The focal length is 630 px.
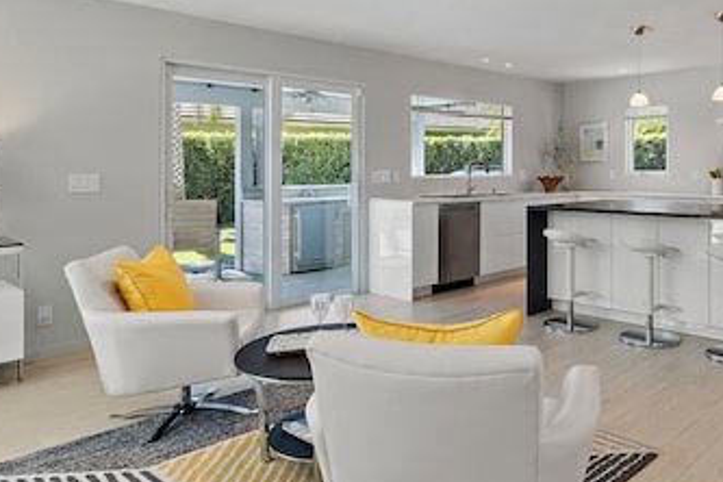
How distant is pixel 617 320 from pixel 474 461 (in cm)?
388

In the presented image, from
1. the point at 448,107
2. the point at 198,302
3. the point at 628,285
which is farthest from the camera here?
the point at 448,107

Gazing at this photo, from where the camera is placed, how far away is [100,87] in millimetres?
5030

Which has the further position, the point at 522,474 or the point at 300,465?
the point at 300,465

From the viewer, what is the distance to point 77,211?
5.04m

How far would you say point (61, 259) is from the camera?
5026mm

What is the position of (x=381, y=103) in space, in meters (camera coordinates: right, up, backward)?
(0.23, 1.46, -6.64)

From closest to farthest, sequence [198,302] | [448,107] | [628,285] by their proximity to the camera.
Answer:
[198,302]
[628,285]
[448,107]

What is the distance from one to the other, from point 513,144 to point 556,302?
3230mm

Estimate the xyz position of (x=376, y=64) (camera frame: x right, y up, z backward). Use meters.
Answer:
(0.18, 1.86, -6.55)

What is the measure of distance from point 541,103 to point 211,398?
6185 mm

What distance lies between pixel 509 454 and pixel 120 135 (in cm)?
436

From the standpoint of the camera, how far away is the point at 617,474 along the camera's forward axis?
2.68 m

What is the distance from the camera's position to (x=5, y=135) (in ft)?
15.5

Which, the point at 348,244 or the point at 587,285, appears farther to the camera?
the point at 348,244

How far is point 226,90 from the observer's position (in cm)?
572

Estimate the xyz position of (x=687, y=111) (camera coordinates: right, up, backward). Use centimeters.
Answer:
(406, 159, -718)

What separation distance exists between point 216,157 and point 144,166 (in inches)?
24.0

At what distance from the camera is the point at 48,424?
3.78 meters

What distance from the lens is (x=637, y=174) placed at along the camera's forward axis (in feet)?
25.9

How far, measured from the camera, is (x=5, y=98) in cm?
470

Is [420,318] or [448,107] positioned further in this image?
[448,107]

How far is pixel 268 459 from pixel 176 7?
3543 millimetres
